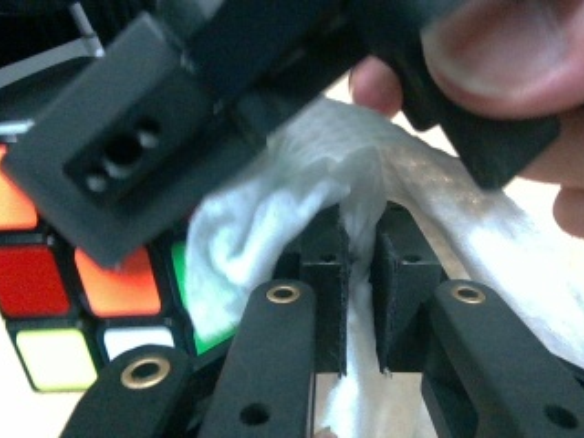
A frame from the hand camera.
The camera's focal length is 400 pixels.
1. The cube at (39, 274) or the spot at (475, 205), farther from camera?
The spot at (475, 205).
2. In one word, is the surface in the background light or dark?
Light
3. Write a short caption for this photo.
Gripper holding white material beside a puzzle cube
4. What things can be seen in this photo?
There is a colorful puzzle cube, a crumpled white cloth or tissue, black gripper parts and part of a person's hand.
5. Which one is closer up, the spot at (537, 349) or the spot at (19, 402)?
The spot at (537, 349).
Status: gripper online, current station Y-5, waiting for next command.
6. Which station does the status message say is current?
The current station is Y-5.
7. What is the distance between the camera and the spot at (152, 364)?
0.069 metres.
